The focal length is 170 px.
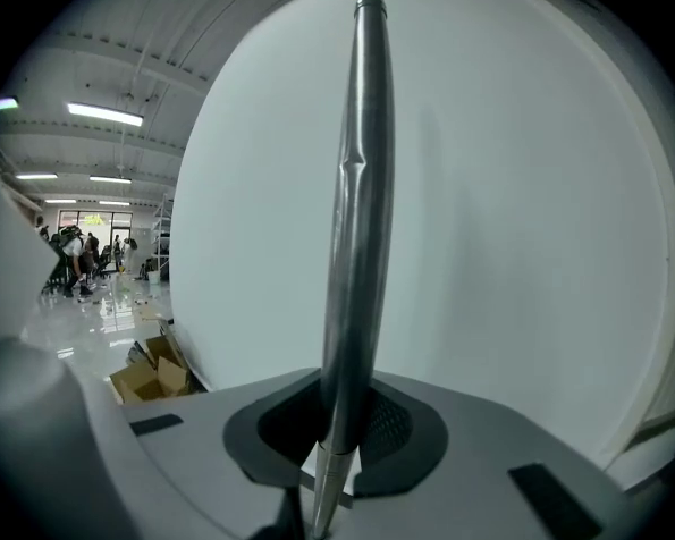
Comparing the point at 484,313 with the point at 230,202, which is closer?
the point at 484,313

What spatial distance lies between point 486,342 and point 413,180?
185 millimetres

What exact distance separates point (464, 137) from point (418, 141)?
0.053 metres

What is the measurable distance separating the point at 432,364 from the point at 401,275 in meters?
0.105

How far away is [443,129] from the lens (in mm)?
146

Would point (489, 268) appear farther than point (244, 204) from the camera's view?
No

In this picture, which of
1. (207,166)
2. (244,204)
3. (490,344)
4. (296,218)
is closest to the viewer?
(490,344)

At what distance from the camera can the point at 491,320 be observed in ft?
0.427

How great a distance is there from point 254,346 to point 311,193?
28.7 centimetres

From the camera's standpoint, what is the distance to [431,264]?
158mm

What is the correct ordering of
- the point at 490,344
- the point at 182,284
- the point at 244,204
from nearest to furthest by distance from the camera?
the point at 490,344, the point at 244,204, the point at 182,284

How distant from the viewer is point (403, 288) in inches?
6.75

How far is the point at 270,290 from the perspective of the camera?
263 millimetres

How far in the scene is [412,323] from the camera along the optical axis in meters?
0.167

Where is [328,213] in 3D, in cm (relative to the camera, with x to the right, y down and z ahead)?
(-1.2, -7.1, 21.2)

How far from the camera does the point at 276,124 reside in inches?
10.52

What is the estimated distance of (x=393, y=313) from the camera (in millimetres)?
176

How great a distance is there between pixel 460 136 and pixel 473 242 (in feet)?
0.398

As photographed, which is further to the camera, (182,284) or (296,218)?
(182,284)

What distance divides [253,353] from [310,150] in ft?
1.213

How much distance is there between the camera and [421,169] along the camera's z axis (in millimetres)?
160

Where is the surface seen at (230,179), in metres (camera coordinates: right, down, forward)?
(-0.241, -0.206, 0.331)

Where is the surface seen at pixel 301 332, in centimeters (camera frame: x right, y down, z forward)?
(-5.3, 9.1, 23.6)
